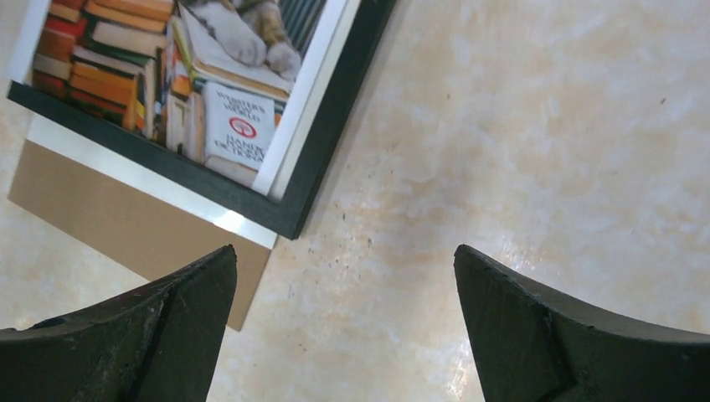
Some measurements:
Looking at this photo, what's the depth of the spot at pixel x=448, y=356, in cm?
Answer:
Roughly 28 centimeters.
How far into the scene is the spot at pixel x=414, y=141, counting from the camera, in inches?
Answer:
11 inches from the camera.
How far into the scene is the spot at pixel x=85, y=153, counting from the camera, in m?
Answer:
Somewhere near 0.36 meters.
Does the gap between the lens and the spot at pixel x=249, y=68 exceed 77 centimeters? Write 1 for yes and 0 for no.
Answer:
0
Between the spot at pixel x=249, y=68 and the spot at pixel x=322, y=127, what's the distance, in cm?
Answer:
roughly 9 centimeters
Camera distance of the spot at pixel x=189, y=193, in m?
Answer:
About 0.33 meters.
